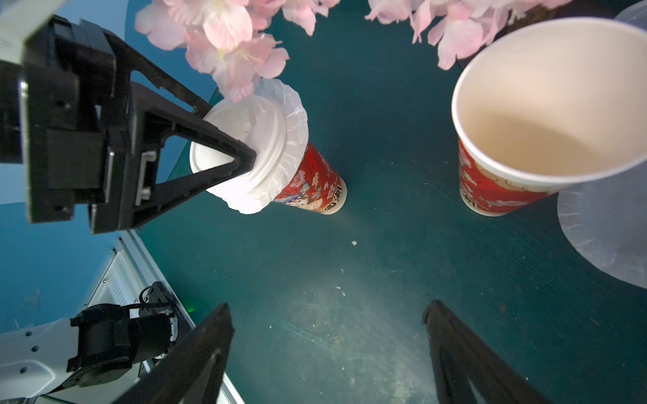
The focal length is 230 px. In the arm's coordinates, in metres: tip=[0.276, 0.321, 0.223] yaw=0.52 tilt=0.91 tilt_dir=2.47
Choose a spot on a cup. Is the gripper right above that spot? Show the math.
Cup: pixel (549, 100)
Going straight down, the gripper lands at: (399, 300)
Error right in the image ≈ 0.123 m
Error up in the image ≈ 0.115 m
Image right, in the arm's axes = (cos(yaw), sin(yaw)) = (cos(0.52), sin(0.52)) = (0.868, 0.497)
Image up, in the arm's axes = (-sin(yaw), cos(yaw)) = (-0.497, 0.868)
Move = error right · image right + error up · image up = 0.123 · (0.868, 0.497) + 0.115 · (-0.497, 0.868) = (0.050, 0.161) m
Goal = tip + move = (0.276, 0.321) + (0.050, 0.161) = (0.326, 0.482) m
Length of the move = √(0.050² + 0.161²) = 0.169 m
Lined up (within 0.02 m)? 0.169 ≥ 0.02, so no
